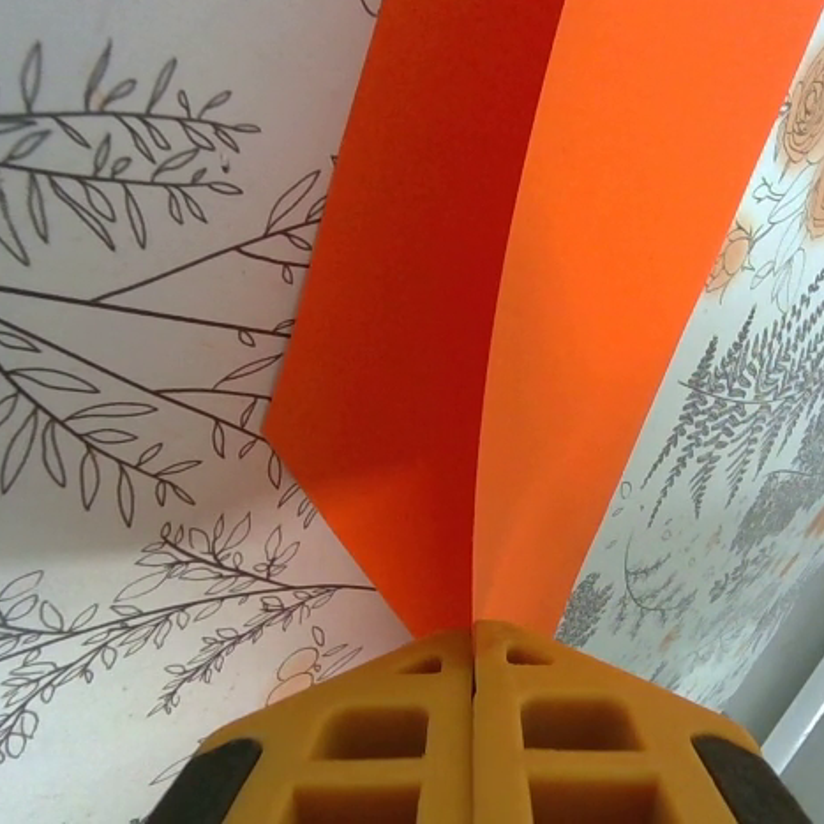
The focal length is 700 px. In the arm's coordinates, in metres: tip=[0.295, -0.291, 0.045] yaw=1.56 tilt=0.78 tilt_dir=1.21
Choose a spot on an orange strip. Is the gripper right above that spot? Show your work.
Orange strip: at (380, 399)
Going straight down, the gripper lands at: (420, 607)
Error right in the image ≈ 0.004 m
Error up in the image ≈ 0.032 m
Image right, in the arm's axes = (cos(yaw), sin(yaw)) = (cos(1.56), sin(1.56)) = (0.011, 1.000)
Image up, in the arm's axes = (-sin(yaw), cos(yaw)) = (-1.000, 0.011)
Move = error right · image right + error up · image up = 0.004 · (0.011, 1.000) + 0.032 · (-1.000, 0.011) = (-0.032, 0.004) m
New position = tip + move = (0.295, -0.291) + (-0.032, 0.004) = (0.263, -0.287) m
Length of the move = √((-0.032)² + 0.004²) = 0.032 m
Lined up (within 0.02 m)? 0.032 ≥ 0.02, so no
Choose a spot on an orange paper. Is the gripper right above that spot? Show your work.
Orange paper: at (419, 443)
Going straight down, the gripper lands at: (420, 607)
Error right in the image ≈ 0.005 m
Error up in the image ≈ 0.028 m
Image right, in the arm's axes = (cos(yaw), sin(yaw)) = (cos(1.56), sin(1.56)) = (0.011, 1.000)
Image up, in the arm's axes = (-sin(yaw), cos(yaw)) = (-1.000, 0.011)
Move = error right · image right + error up · image up = 0.005 · (0.011, 1.000) + 0.028 · (-1.000, 0.011) = (-0.028, 0.005) m
New position = tip + move = (0.295, -0.291) + (-0.028, 0.005) = (0.267, -0.286) m
Length of the move = √((-0.028)² + 0.005²) = 0.028 m
Lined up (within 0.02 m)? 0.028 ≥ 0.02, so no
